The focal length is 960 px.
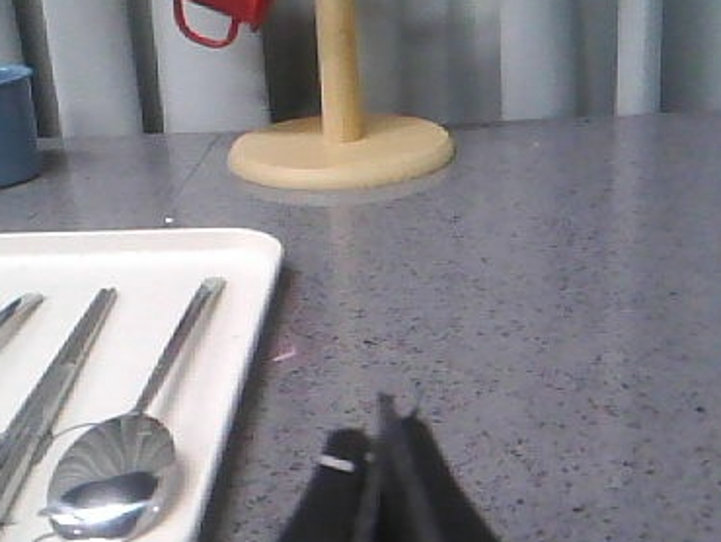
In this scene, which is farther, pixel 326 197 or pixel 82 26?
pixel 82 26

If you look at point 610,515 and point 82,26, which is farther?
point 82,26

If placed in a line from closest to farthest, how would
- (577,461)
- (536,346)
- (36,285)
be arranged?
(577,461)
(536,346)
(36,285)

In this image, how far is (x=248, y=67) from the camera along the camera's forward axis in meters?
0.706

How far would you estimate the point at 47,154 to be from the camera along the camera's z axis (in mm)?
675

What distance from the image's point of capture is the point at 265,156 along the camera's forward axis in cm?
61.1

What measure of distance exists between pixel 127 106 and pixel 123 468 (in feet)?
1.585

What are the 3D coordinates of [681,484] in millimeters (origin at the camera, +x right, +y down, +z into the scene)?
(95, 63, 287)

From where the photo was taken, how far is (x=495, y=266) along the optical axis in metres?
0.448

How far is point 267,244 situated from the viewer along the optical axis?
1.494ft

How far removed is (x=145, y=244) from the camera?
0.473m

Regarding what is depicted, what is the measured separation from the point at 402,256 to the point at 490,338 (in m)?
0.098

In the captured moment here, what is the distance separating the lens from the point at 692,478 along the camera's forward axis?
0.290 m

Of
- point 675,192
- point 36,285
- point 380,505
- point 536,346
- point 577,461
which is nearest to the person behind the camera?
point 380,505

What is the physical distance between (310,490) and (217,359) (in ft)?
0.910

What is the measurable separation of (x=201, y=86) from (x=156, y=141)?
0.054 meters

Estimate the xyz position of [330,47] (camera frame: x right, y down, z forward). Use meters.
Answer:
(-0.019, -0.143, 0.609)

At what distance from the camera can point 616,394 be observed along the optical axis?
33.6 cm

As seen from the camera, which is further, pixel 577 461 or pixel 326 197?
pixel 326 197

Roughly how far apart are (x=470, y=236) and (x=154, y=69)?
35.2cm

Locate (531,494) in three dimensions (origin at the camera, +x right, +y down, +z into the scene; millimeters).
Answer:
(50, 66, 286)

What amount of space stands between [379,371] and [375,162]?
0.813 feet

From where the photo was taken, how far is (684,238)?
0.471 meters
